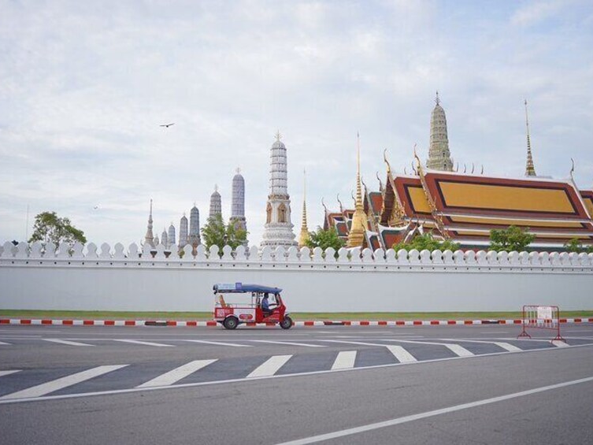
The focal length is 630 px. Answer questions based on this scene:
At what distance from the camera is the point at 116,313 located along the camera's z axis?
23306mm

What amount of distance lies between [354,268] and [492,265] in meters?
6.60

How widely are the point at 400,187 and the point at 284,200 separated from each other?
18796 millimetres

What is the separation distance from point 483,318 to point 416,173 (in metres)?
24.0

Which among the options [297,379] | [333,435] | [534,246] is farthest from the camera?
[534,246]

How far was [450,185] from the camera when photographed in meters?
44.6

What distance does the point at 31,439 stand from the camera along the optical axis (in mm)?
5382

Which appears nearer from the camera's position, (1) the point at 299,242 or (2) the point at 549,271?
(2) the point at 549,271

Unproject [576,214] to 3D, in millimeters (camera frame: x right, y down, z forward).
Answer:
(20116, -567, 44944)

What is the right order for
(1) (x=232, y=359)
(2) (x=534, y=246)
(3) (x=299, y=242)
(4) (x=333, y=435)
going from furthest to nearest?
1. (3) (x=299, y=242)
2. (2) (x=534, y=246)
3. (1) (x=232, y=359)
4. (4) (x=333, y=435)

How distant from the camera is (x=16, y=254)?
23688 millimetres

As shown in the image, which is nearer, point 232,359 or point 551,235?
point 232,359

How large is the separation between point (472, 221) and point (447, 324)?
2069cm

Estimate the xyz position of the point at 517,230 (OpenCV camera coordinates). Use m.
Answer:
(12.92, 0.46, 36.66)

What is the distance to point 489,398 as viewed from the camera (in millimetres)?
7277

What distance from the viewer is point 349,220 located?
195ft

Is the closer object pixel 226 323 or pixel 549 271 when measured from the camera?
pixel 226 323

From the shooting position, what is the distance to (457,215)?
139ft

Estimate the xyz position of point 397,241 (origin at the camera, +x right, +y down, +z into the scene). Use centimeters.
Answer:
(679, 127, 4233)

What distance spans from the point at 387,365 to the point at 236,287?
10796 millimetres

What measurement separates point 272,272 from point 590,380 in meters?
17.1

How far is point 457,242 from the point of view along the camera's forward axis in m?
38.8

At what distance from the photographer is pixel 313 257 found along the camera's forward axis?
2582 cm
